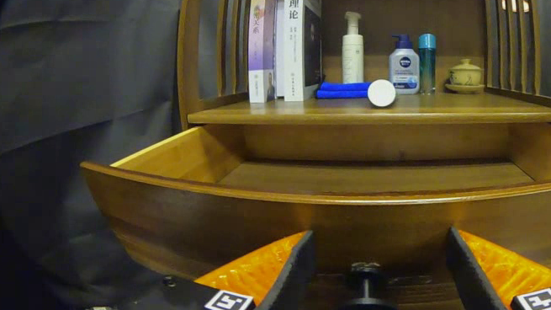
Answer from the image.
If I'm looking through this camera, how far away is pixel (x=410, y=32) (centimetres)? 51.2 centimetres.
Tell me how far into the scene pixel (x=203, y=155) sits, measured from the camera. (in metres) 0.383 metres.
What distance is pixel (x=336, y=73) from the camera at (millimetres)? 608 millimetres.
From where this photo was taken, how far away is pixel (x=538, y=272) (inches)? 2.4 inches.
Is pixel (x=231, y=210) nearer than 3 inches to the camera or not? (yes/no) No.
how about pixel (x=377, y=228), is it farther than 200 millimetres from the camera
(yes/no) No.
